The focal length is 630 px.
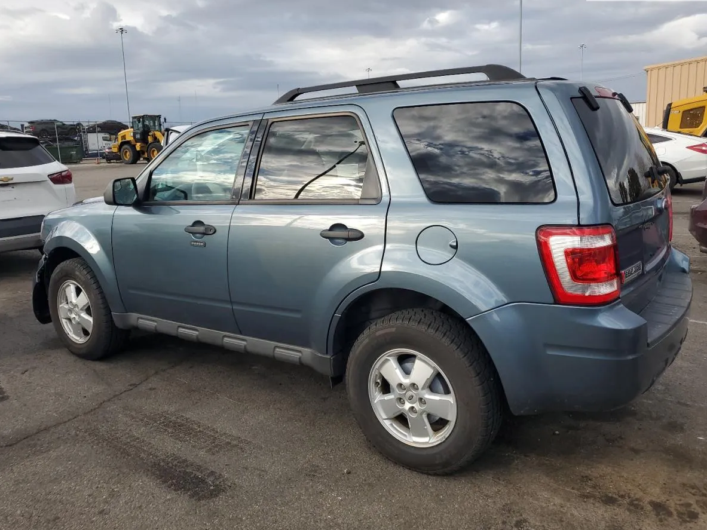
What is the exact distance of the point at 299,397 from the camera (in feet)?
13.0

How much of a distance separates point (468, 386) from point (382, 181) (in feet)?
3.45

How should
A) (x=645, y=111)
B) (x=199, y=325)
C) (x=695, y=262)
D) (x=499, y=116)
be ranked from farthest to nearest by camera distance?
1. (x=645, y=111)
2. (x=695, y=262)
3. (x=199, y=325)
4. (x=499, y=116)

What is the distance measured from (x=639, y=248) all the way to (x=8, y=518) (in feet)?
10.1

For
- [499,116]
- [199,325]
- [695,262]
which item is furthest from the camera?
[695,262]

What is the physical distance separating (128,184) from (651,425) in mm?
3471

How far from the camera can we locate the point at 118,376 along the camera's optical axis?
14.4ft

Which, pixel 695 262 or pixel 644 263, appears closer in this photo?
pixel 644 263

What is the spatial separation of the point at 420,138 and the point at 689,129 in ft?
47.8

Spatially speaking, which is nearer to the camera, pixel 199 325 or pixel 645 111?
pixel 199 325

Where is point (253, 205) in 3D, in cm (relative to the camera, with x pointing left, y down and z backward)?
(57, -33, -355)

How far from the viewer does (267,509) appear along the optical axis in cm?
277

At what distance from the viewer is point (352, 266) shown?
3.06m

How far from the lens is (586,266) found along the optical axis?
2.55 meters

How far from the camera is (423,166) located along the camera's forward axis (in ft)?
9.80

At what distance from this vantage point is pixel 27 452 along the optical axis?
3323 mm

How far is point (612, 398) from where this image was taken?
2.65 meters

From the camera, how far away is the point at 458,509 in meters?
2.75

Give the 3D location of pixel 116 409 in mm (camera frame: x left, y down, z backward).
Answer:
(1452, 881, -3840)

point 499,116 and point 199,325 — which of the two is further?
point 199,325

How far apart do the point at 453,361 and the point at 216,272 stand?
1.56 m

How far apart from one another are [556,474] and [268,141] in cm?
232

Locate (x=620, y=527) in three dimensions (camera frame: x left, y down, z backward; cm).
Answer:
(-109, 107, -259)
